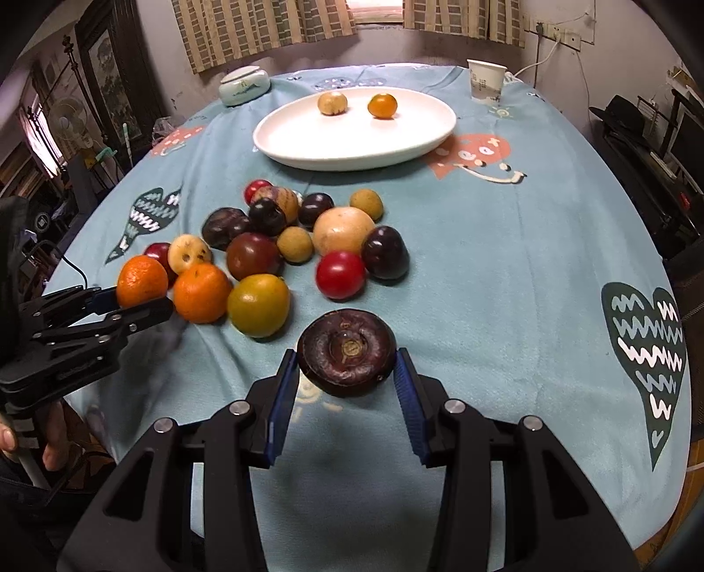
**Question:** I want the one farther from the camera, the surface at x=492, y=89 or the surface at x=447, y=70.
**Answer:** From the camera's viewpoint, the farther of the surface at x=492, y=89 and the surface at x=447, y=70 is the surface at x=447, y=70.

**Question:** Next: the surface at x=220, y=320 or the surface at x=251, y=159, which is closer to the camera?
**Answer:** When the surface at x=220, y=320 and the surface at x=251, y=159 are compared by distance to the camera, the closer is the surface at x=220, y=320.

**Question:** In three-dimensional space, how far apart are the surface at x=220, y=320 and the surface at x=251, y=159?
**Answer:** The surface at x=251, y=159 lies at a distance from the surface at x=220, y=320 of about 24.0 cm.

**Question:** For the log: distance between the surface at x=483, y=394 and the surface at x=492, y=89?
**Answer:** The distance separating the surface at x=483, y=394 and the surface at x=492, y=89 is roughly 48.0 cm.

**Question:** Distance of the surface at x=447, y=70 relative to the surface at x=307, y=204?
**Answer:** Going straight from the surface at x=307, y=204 to the surface at x=447, y=70 covers 60.9 cm.

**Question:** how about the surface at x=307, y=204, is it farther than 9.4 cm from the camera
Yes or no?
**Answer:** yes

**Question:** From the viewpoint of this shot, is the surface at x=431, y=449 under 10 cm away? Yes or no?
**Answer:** yes

